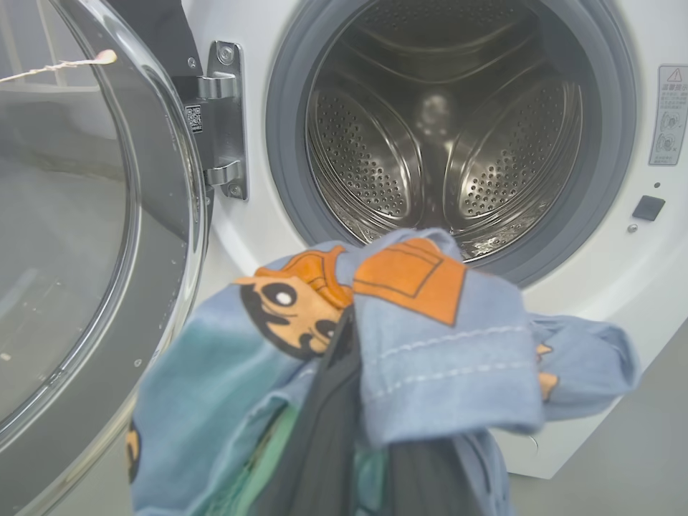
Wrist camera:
The estimated depth of point [671, 69] from the camera is 0.232 metres.
The grey rubber gasket at [608, 165] has a depth from the camera of 0.277 metres.
Along the camera's viewing axis, point [537, 281] is 0.351 metres out.
The camera sees point [524, 471] at a depth of 0.506 metres.
